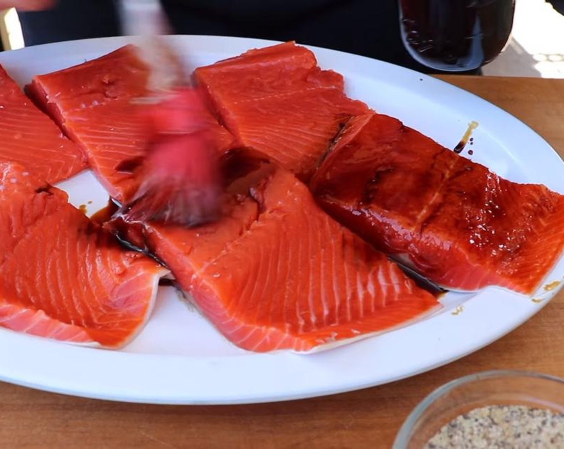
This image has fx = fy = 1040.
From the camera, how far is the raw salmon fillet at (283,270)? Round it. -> approx. 46 cm
